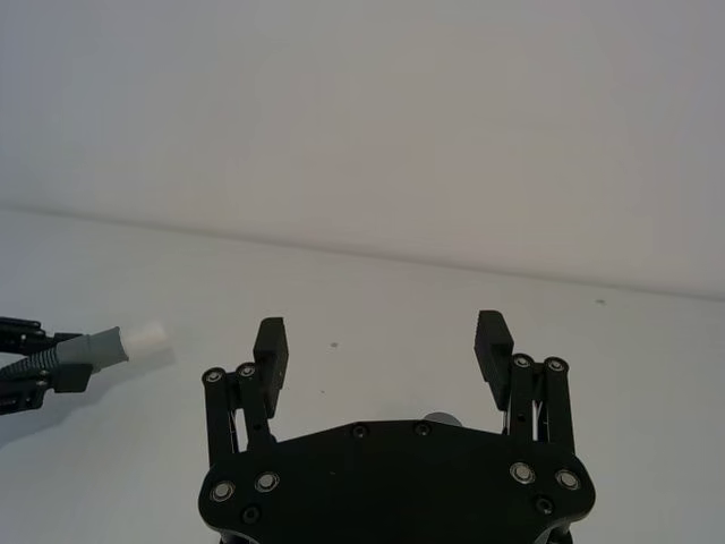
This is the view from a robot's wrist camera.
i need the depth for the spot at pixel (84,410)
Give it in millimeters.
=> 298 mm
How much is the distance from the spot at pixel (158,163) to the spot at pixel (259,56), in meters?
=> 0.174 m
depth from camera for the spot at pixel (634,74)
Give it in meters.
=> 0.349 m
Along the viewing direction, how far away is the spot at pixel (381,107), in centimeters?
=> 40.2 cm
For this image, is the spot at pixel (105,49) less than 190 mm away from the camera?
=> No
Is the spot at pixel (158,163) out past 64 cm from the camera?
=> No
